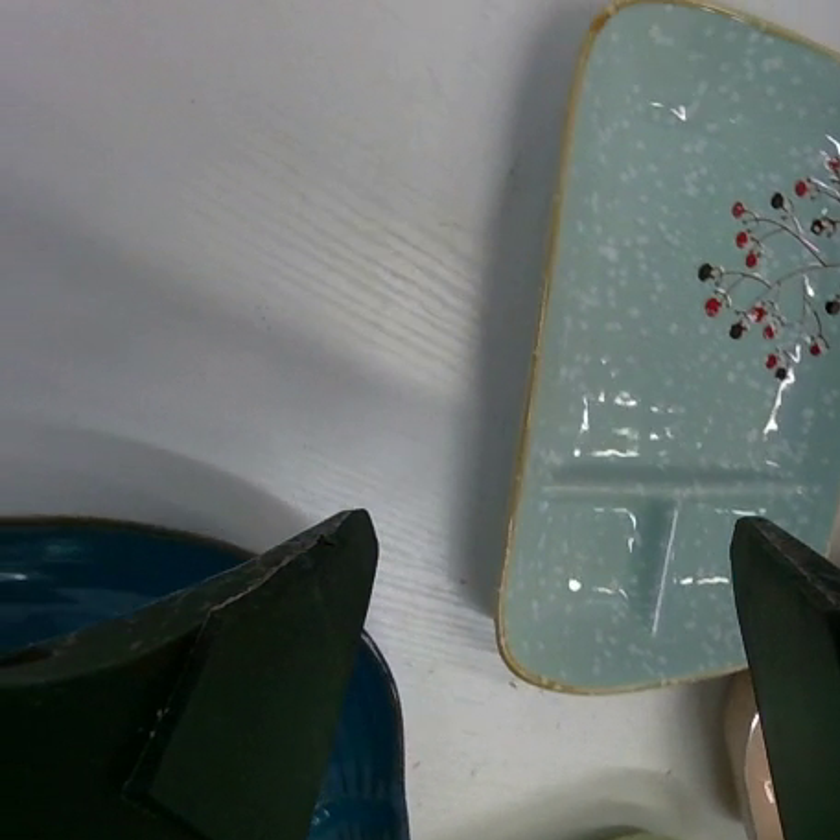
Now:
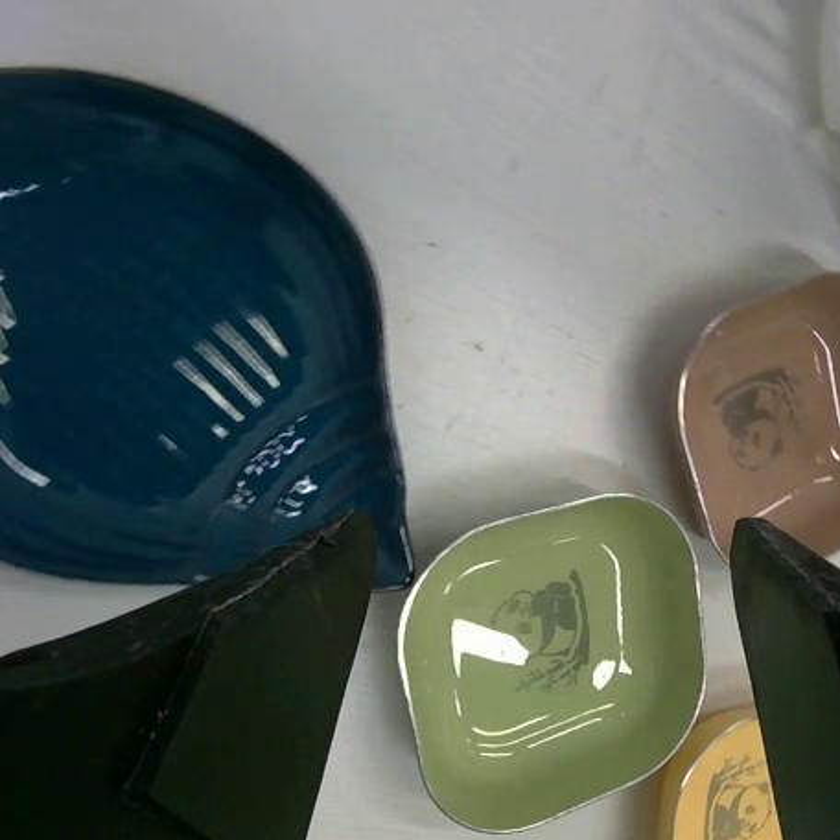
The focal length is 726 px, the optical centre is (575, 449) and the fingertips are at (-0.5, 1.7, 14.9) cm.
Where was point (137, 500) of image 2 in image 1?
out of view
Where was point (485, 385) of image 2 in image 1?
[518, 725]
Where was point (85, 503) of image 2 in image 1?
out of view
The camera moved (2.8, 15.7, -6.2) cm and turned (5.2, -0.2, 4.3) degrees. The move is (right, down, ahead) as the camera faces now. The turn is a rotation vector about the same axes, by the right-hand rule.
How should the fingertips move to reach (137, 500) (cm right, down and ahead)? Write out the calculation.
In image 1: out of view, so can't triangulate
Depth ~ 25.2 cm
Right of the camera ~ -15.4 cm
Down from the camera ~ 1.8 cm
From the fingertips = (right, down, depth) - fingertips = (-15.4, 1.8, 25.2) - (-0.5, 1.7, 14.9) = (-14.9, 0.1, 10.3) cm
Is that point where the fingertips would close? no
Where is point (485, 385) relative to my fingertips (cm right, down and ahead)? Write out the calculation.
In image 1: (518, 725)
Lens distortion: small
Without the rotation = (518, 725) rotated by (-5.2, 0.2, -4.3) degrees = (543, 807)
Disparity in y = 807 - 385 = 422 px
Pixels from centre = 807 - 449 = 358 px
Depth = (focal length * move down - pixels from centre * move ahead) / disparity = (726 * 15.7 - 358 * (-6.2)) / 422 = (11398.2 - (-2219.6)) / 422 = 13617.8 / 422 = 32.3 cm
Right of the camera = (x - centre x) * depth / focal length = (485 - 575) * 32.3 / 726 = -4.0 cm
Down from the camera = (y - centre y) * depth / focal length = (385 - 449) * 32.3 / 726 = -2.8 cm
From the fingertips = (right, down, depth) - fingertips = (-4.0, -2.8, 32.3) - (-0.5, 1.7, 14.9) = (-3.5, -4.5, 17.4) cm
Is that point where the fingertips would close? no
